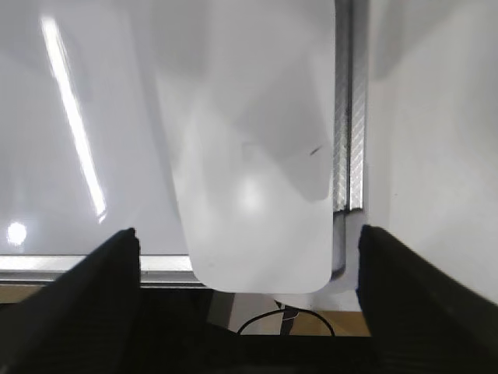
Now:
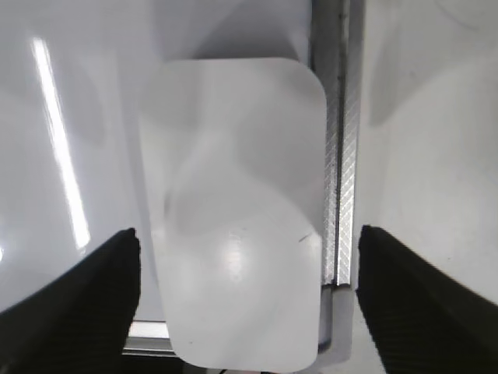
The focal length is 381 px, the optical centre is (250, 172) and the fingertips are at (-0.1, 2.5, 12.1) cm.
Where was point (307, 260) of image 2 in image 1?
[319, 174]
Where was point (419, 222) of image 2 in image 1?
[430, 145]
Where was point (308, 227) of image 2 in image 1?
[320, 138]
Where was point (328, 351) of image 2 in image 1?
[342, 278]
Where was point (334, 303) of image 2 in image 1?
[348, 227]
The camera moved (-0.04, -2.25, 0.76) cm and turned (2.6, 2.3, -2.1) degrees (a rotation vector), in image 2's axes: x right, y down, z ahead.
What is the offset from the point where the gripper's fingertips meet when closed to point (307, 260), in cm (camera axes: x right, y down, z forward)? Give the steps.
Match in image 1: (319, 174)
Lens distortion: small
With the camera's turn undone = (319, 174) rotated by (-2.6, -2.3, 2.1) degrees = (303, 193)
Parallax in y = 193 - 260 = -67 px
Pixels from centre = 193 - 172 = 21 px
Depth = (focal length × move down - pixels from centre × move ahead) / parallax = (381 × (-2.25) - 21 × 0.76) / (-67) = (-857.25 - 15.96) / (-67) = -873.21 / (-67) = 13.0 cm
Right of the camera = (x - centre x) × depth / focal length = (307 - 250) × 13.0 / 381 = 1.9 cm
Down from the camera = (y - centre y) × depth / focal length = (260 - 172) × 13.0 / 381 = 3.0 cm
Offset = (right, down, depth) - fingertips = (1.9, 3.0, 13.0) - (-0.1, 2.5, 12.1) = (2.0, 0.5, 0.9) cm
Between the fingers? maybe
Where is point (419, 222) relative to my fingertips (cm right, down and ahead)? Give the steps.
Match in image 1: (430, 145)
Lens distortion: small
With the camera's turn undone = (430, 145) rotated by (-2.6, -2.3, 2.1) degrees = (412, 169)
Parallax in y = 169 - 222 = -53 px
Pixels from centre = 169 - 172 = -3 px
Depth = (focal length × move down - pixels from centre × move ahead) / parallax = (381 × (-2.25) - (-3) × 0.76) / (-53) = (-857.25 - (-2.28)) / (-53) = -854.97 / (-53) = 16.1 cm
Right of the camera = (x - centre x) × depth / focal length = (419 - 250) × 16.1 / 381 = 7.1 cm
Down from the camera = (y - centre y) × depth / focal length = (222 - 172) × 16.1 / 381 = 2.1 cm
Offset = (right, down, depth) - fingertips = (7.1, 2.1, 16.1) - (-0.1, 2.5, 12.1) = (7.2, -0.4, 4.0) cm
Between the fingers? no
